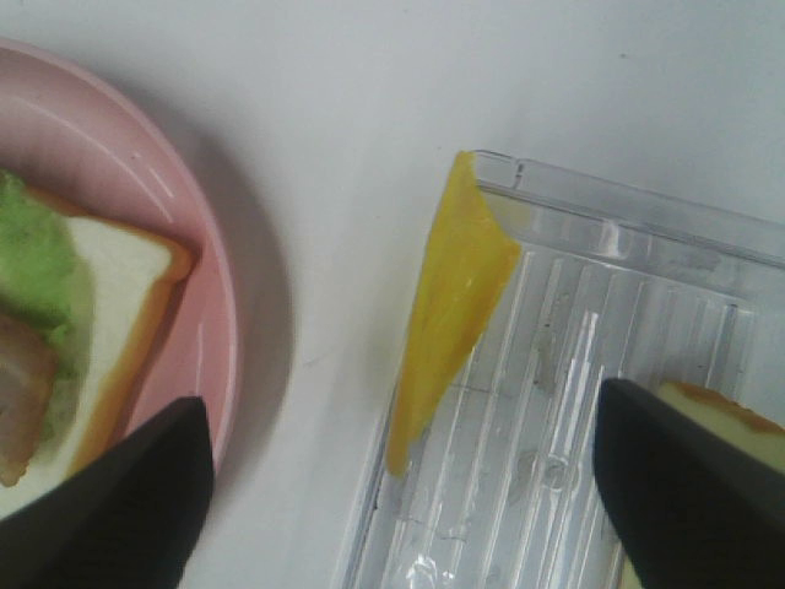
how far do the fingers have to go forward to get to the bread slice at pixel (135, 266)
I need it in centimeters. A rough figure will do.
9 centimeters
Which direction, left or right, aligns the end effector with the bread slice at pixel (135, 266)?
left
